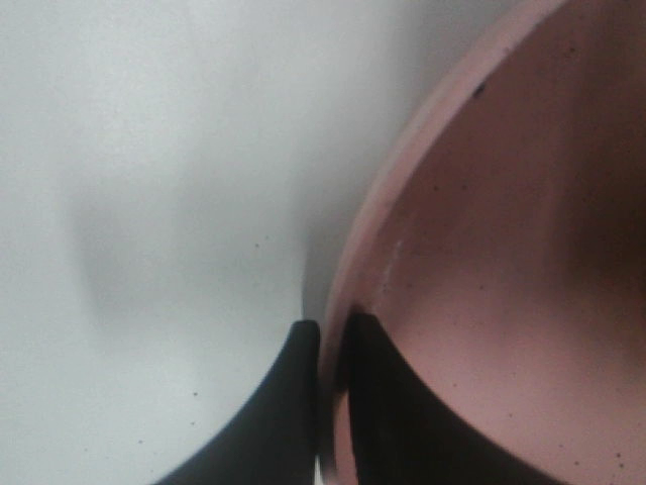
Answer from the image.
The camera is separated from the pink plate near column 505, row 254 by 123 mm.
The range from the camera to the point at column 394, row 61 is 102 mm.
The extra depth of the point at column 188, row 448 over the point at column 2, row 18 is 45 mm.
Looking through the camera, the point at column 581, row 103 is about 109 mm away.
The estimated depth of the point at column 553, row 220 from the camera is 121 mm.
distance from the point at column 188, row 448 to the point at column 87, row 34 is roughly 107 mm
The point at column 87, row 34 appears at a camera distance of 98 mm.
